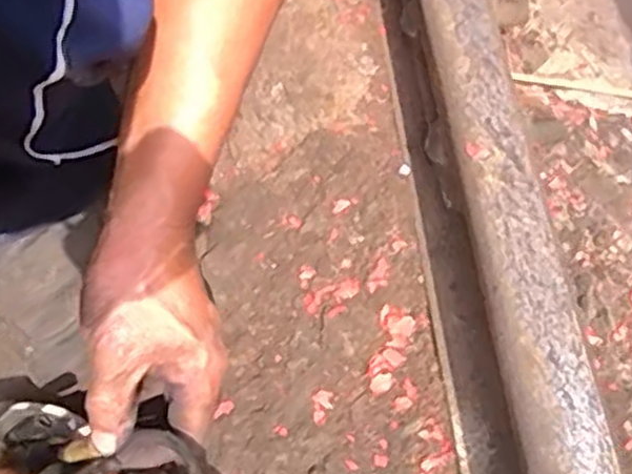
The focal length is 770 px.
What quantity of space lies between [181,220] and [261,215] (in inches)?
5.33

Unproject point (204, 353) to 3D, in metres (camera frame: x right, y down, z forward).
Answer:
(-0.056, 0.059, 0.388)

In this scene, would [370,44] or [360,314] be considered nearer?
[360,314]

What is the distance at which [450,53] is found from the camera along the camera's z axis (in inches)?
17.70

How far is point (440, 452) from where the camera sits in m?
0.41

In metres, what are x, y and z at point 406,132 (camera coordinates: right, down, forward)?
(0.060, -0.069, 0.514)

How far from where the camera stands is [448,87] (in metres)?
0.44

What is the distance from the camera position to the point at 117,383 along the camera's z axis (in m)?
0.38

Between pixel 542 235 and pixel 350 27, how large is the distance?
254 millimetres

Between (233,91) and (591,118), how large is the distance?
271 millimetres

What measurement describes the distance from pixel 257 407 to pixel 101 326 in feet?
0.42

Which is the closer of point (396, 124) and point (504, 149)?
point (504, 149)

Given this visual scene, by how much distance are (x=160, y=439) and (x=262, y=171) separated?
23.5cm

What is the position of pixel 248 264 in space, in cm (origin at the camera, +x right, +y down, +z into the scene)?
(-4.4, 1.8, 51.1)

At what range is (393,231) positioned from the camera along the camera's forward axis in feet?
1.58

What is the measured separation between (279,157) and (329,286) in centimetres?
12.0

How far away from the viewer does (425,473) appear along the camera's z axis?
1.346 ft

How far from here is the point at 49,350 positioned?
1.627ft

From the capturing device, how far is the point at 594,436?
332 mm

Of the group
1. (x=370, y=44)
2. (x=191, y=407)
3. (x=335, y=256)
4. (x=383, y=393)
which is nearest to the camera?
(x=191, y=407)

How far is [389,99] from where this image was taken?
53.3 cm

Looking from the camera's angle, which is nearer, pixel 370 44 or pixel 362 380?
pixel 362 380

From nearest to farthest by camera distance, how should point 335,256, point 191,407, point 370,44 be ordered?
point 191,407 → point 335,256 → point 370,44
